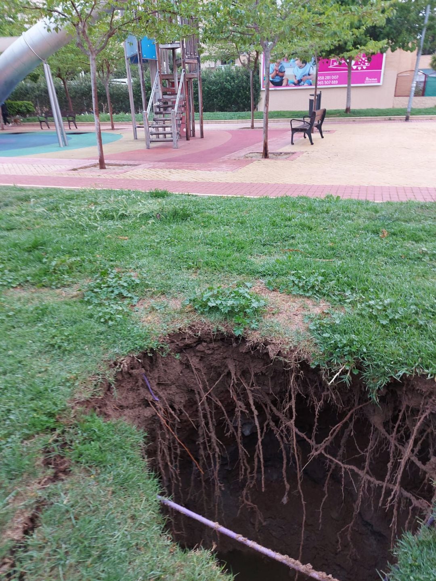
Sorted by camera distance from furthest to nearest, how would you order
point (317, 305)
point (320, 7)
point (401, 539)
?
point (320, 7) → point (317, 305) → point (401, 539)

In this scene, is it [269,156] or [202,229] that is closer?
[202,229]

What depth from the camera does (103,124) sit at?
2641 centimetres

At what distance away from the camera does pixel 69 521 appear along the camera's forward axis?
2.06m

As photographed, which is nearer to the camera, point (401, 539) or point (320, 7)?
point (401, 539)

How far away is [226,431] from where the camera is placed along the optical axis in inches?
149

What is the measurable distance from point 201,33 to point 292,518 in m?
11.9

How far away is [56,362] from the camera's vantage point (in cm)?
303

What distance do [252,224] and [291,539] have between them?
3.50 metres

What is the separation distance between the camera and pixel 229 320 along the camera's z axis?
3.51m

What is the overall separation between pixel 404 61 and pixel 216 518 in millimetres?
33924

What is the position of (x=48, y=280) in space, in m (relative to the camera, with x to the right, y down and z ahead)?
(-1.63, -0.10, 4.23)

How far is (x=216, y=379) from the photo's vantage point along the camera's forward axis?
3.56m

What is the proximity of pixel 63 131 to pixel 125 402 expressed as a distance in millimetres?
16070

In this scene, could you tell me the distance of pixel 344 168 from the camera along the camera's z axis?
32.9ft

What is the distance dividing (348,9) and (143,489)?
1157 cm

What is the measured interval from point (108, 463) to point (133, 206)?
4.45m

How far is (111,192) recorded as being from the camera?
7344 mm

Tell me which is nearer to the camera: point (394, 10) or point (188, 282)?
point (188, 282)

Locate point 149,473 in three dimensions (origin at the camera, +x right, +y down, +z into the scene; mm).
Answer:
(-432, 1161, 2793)

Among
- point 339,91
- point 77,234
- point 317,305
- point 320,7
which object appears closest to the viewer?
point 317,305

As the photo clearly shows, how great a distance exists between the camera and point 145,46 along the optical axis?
50.5 feet

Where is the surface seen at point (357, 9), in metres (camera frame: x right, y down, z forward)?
(3.19, -6.46, 10.10)
